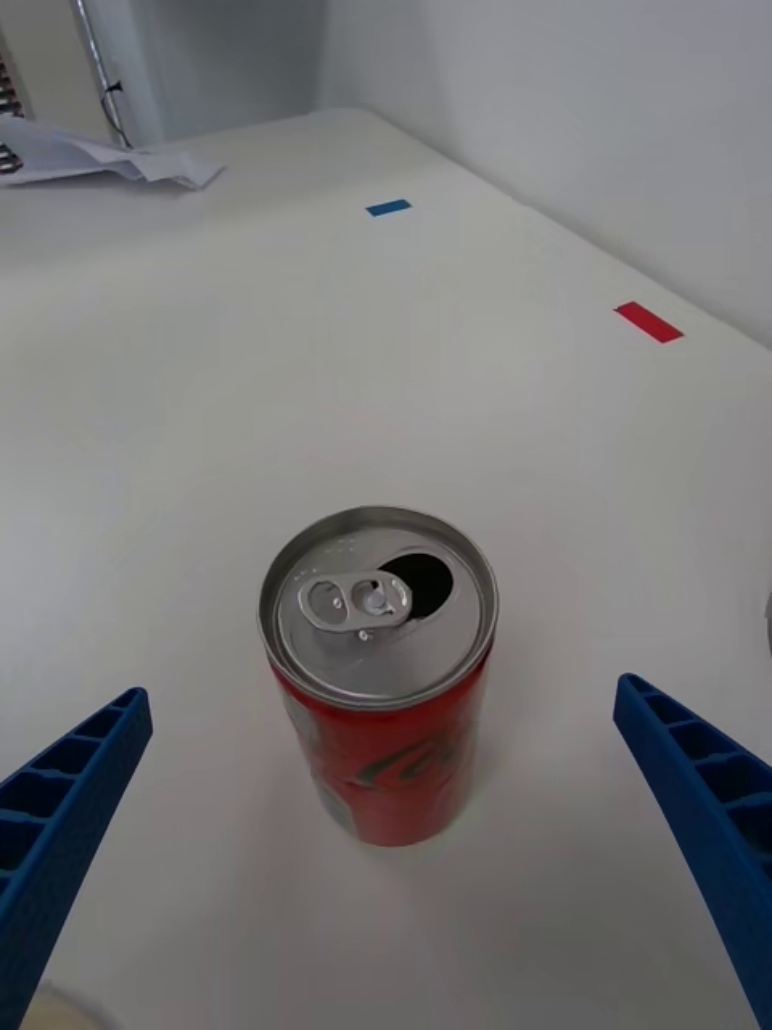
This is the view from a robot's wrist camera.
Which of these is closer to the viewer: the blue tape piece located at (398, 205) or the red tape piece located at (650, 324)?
The red tape piece.
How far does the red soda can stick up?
10.7 cm.
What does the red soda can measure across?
4.7 cm.
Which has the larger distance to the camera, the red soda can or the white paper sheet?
The white paper sheet.
